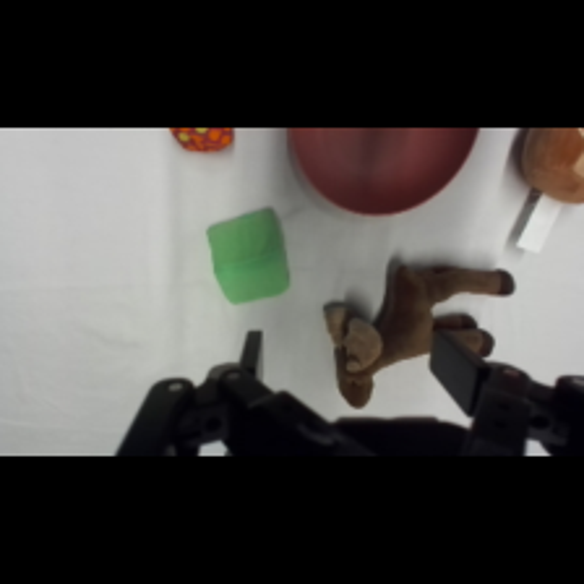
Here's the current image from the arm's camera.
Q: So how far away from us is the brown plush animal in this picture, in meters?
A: 0.359
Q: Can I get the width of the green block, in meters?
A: 0.076
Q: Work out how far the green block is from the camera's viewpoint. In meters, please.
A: 0.342
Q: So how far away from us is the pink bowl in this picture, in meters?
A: 0.351
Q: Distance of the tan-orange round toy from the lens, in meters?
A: 0.291
